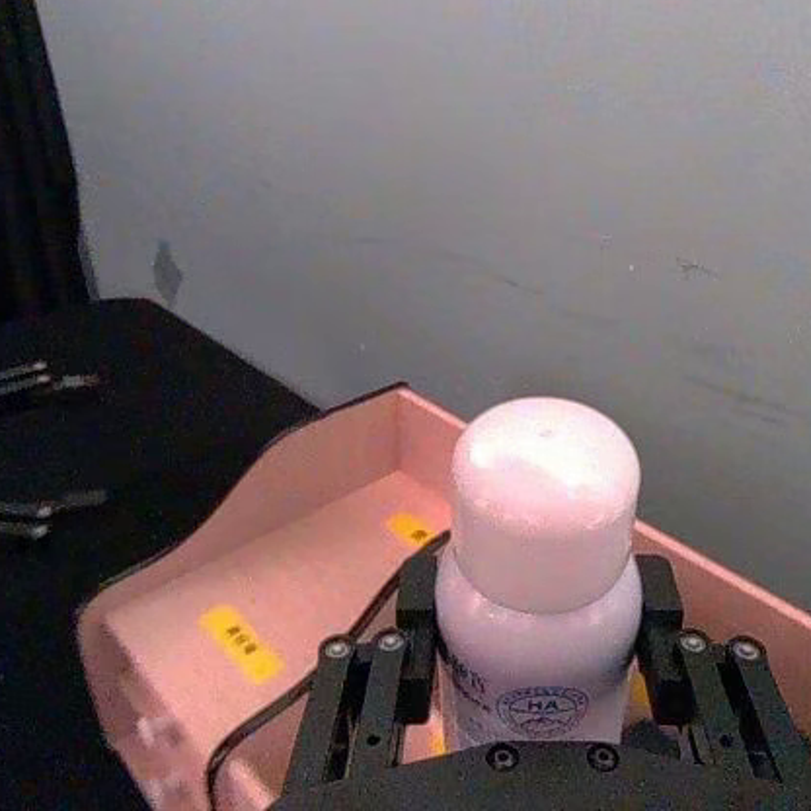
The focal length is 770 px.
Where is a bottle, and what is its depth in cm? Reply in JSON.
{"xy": [537, 578], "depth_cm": 12.8}
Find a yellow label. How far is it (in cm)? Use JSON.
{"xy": [221, 620], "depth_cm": 34.2}
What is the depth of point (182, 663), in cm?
32.1
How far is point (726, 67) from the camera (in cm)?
34.6
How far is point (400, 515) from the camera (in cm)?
41.6
